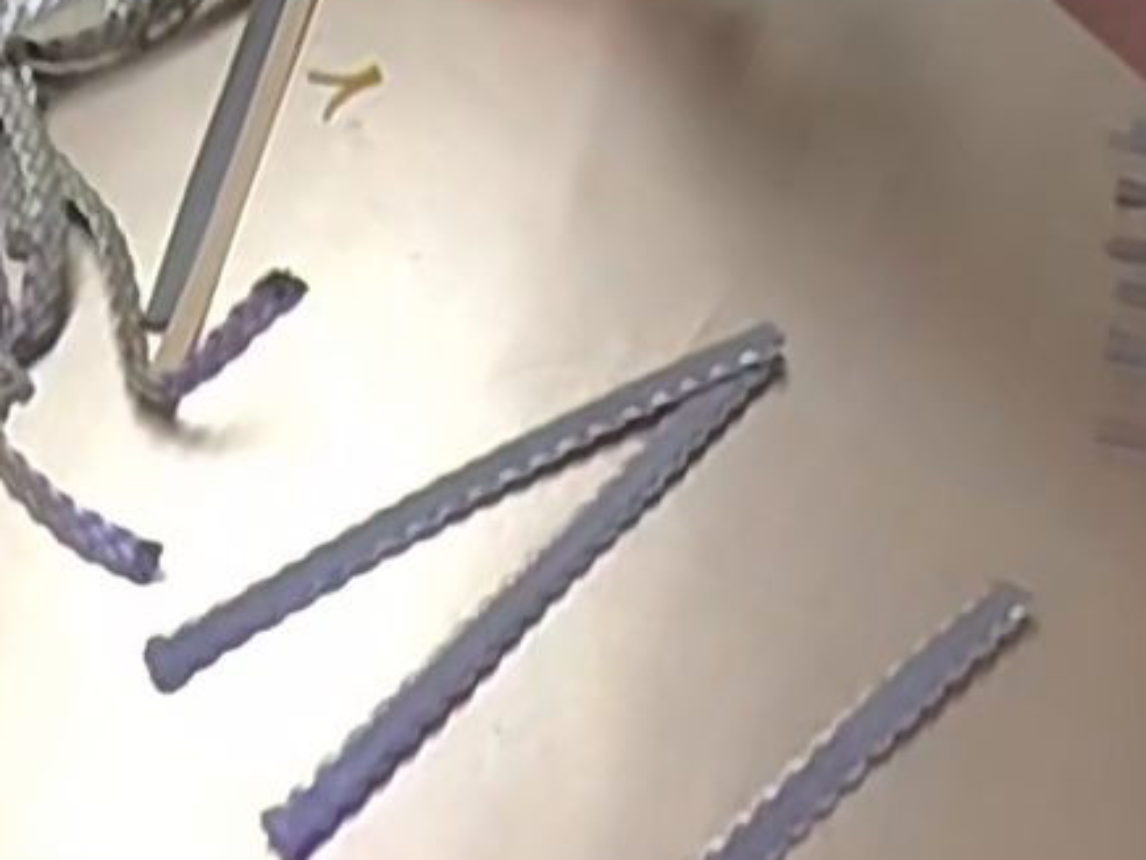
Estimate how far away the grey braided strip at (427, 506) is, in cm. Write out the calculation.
Edge pixels: (145, 669), (777, 331)
True size ~ 18.8 cm
Size in pixels = sqrt((777 - 145)**2 + (669 - 331)**2) = 717 px
Focal length ~ 1630 px
Distance from the camera = focal length * true size / size in pixels = 1630 * 18.8 / 717 = 42.7 cm
